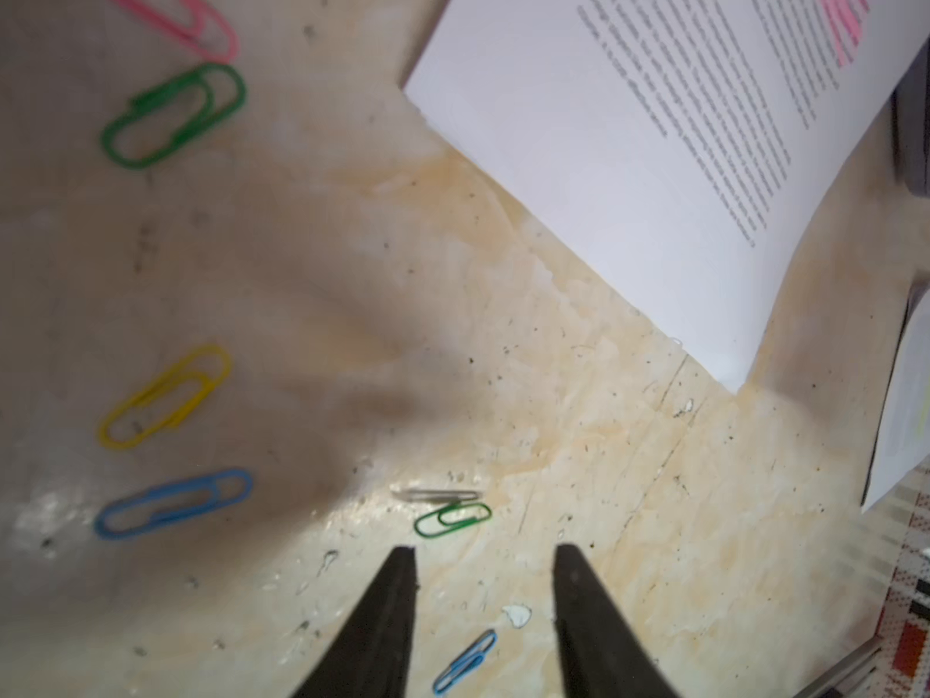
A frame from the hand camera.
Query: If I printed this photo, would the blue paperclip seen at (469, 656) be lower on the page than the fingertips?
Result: yes
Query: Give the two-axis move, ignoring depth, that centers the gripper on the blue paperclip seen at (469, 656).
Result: 5 mm to the left, then 74 mm down
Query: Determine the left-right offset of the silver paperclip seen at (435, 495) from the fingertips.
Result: 15 mm to the left
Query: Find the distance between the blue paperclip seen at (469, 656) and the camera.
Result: about 145 mm
